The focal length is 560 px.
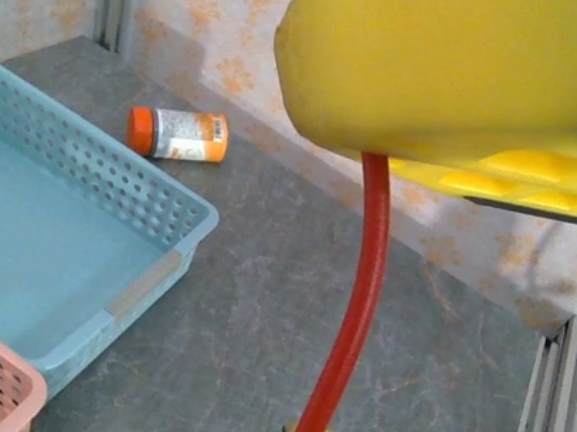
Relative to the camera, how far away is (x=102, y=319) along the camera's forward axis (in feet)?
1.209

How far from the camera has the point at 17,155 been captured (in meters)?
0.560

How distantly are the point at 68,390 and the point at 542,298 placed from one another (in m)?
0.560

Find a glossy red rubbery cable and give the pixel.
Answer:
[349, 322]

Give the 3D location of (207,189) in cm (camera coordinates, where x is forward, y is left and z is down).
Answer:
(62.5, 9.0, -2.9)

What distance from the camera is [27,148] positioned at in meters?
0.553

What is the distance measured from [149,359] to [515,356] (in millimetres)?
391

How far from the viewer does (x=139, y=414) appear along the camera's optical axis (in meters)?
0.415

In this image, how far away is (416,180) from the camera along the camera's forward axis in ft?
0.275

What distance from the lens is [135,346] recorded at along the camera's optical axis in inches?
17.93

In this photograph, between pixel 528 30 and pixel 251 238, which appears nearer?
pixel 528 30

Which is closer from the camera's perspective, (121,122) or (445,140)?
(445,140)

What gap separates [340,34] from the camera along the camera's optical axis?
2.43 inches

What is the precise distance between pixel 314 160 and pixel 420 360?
0.318m

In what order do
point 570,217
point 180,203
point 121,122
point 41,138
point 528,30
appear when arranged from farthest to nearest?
point 121,122 > point 41,138 > point 180,203 > point 570,217 > point 528,30

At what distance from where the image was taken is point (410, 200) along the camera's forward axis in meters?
0.718

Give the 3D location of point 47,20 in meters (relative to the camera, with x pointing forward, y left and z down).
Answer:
(0.710, 0.304, -0.246)

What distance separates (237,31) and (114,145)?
0.298 m
